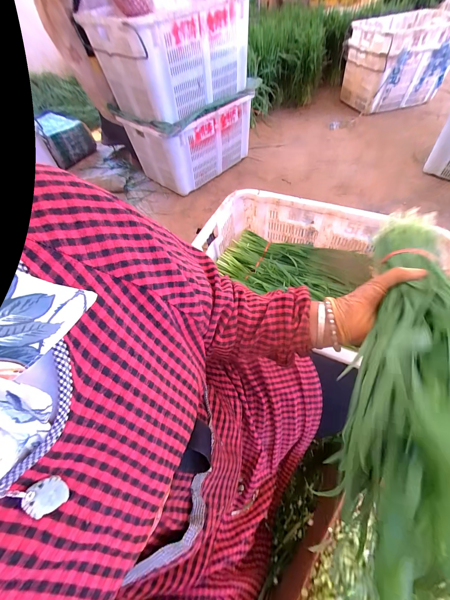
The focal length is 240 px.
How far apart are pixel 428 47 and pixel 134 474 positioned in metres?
2.688

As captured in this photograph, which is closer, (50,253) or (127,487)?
(50,253)

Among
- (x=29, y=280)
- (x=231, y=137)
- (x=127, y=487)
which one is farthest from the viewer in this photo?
(x=231, y=137)

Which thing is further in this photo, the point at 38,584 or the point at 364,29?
the point at 364,29

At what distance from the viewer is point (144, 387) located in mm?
203

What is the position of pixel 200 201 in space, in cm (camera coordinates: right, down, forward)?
(-14.6, -59.9, 145.6)

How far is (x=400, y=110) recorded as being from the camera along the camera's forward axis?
1.956 m

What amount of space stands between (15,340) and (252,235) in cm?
86.7

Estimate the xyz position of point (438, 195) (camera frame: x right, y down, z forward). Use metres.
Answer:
(1.152, -0.564, 1.253)

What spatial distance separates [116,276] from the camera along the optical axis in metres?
0.192

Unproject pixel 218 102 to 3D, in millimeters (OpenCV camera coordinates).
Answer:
(-32, -1074, 1286)

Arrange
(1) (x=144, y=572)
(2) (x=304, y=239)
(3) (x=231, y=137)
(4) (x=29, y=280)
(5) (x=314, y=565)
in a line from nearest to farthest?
1. (4) (x=29, y=280)
2. (1) (x=144, y=572)
3. (5) (x=314, y=565)
4. (2) (x=304, y=239)
5. (3) (x=231, y=137)

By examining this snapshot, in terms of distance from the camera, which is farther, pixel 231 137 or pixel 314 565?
pixel 231 137

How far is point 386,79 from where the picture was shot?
5.364ft

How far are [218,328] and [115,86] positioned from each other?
5.066 ft

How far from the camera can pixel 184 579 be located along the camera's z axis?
303 mm

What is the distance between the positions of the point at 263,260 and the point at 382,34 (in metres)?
1.981

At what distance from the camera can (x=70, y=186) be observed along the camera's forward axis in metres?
0.180

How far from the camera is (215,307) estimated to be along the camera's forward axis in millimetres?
311

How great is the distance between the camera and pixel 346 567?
34.9cm

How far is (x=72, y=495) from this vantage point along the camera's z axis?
0.574 feet

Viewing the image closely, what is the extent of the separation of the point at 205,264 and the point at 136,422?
0.701 feet
